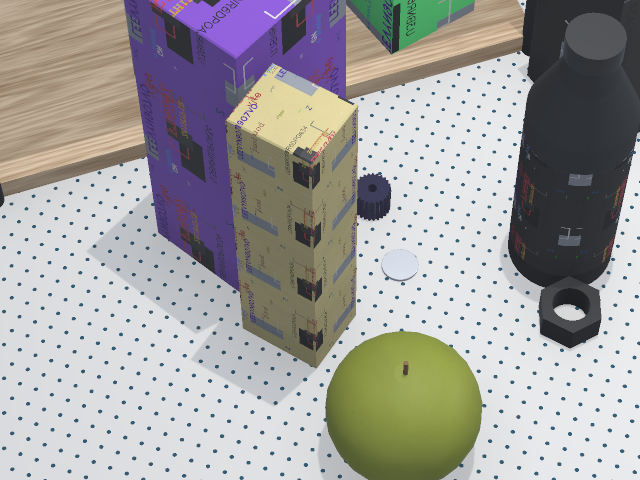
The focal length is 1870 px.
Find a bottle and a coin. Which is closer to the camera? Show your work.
Bottle: pixel (575, 157), depth ≈ 95.2 cm
Coin: pixel (399, 265), depth ≈ 106.4 cm
Depths: 95.2 < 106.4
Closer: bottle
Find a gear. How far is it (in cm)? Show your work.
Location: (373, 197)
Endpoints: (374, 175), (374, 220)
Size in pixels = 220 - 175 = 45 px
Physical size ≈ 2.6 cm
Depth = focal length × physical size / size in pixels = 1870 × 2.6 / 45 = 108.0 cm
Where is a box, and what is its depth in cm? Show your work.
Location: (295, 212)
Endpoints: (233, 216), (356, 216)
Size in pixels = 356 - 233 = 123 px
Physical size ≈ 6.3 cm
Depth = focal length × physical size / size in pixels = 1870 × 6.3 / 123 = 95.8 cm
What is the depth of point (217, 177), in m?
0.975
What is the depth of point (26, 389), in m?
1.024
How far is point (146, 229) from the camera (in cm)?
108.2
